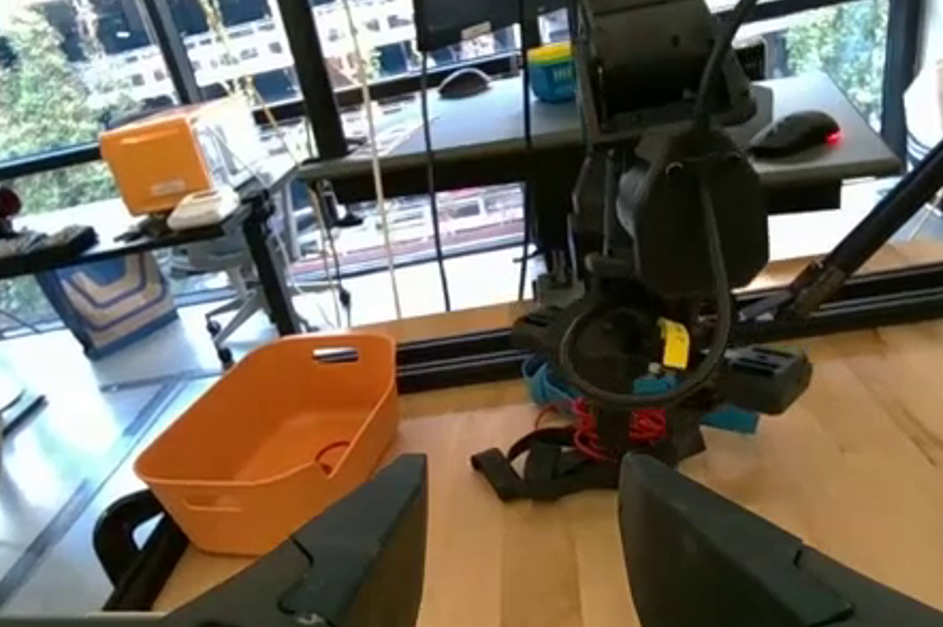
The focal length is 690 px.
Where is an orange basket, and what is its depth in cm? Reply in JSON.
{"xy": [278, 440], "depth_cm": 61.1}
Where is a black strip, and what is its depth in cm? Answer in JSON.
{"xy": [13, 581], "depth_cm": 193.6}
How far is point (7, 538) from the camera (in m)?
2.128
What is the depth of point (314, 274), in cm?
286.8
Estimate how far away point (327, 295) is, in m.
2.963
